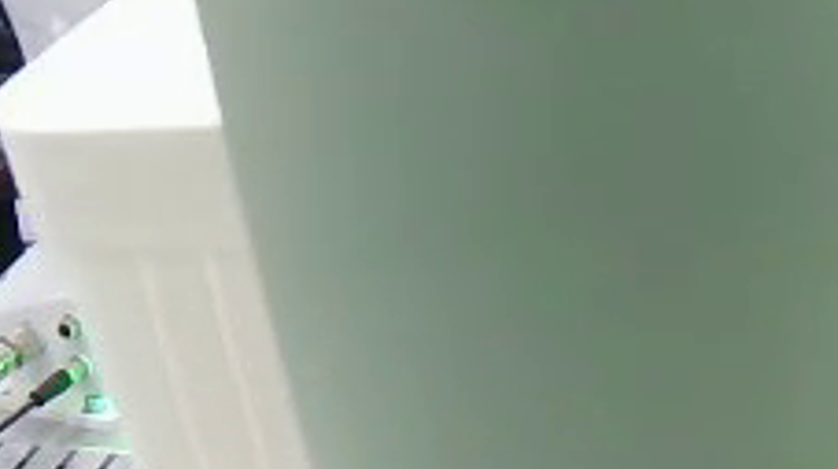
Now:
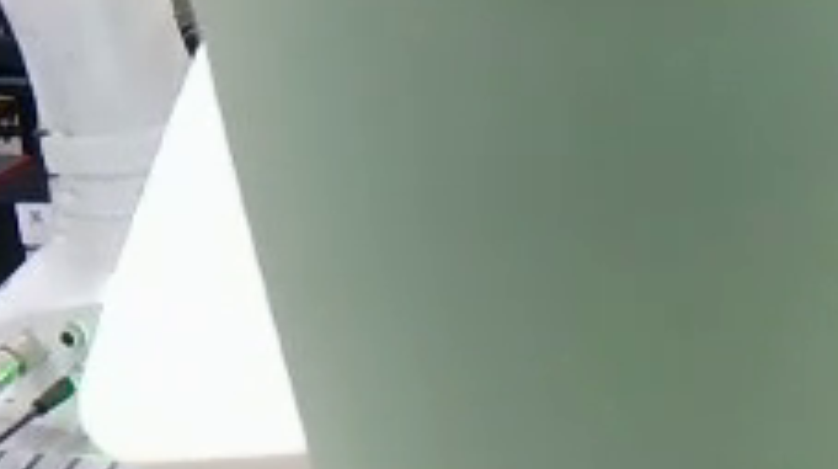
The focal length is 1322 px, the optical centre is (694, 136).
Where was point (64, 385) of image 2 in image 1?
[61, 377]
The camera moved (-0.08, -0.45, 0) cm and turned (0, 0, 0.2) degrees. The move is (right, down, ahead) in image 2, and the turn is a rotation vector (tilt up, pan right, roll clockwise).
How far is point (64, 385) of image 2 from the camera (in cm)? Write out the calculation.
In image 1: (61, 377)
Lens distortion: too large to triangulate
Depth by eye ≈ 80.5 cm
